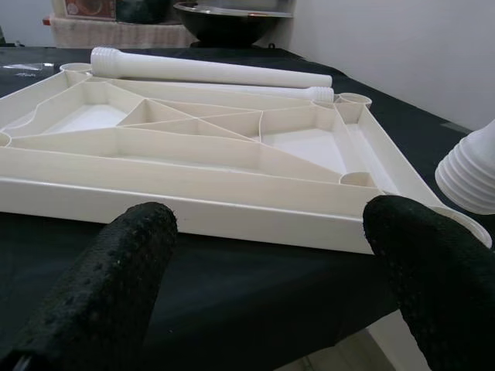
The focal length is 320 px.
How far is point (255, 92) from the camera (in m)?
0.50
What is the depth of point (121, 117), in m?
0.41
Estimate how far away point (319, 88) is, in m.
0.50
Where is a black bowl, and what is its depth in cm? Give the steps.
Pixel: (215, 27)
Opposite edges: (181, 20), (264, 34)
Span in the image = sqrt((264 - 181)^2 + (34 - 20)^2) = 84 px
Actual span: about 25.8 cm
Depth = focal length * actual span / span in the image = 320 * 25.8 / 84 = 98.3 cm
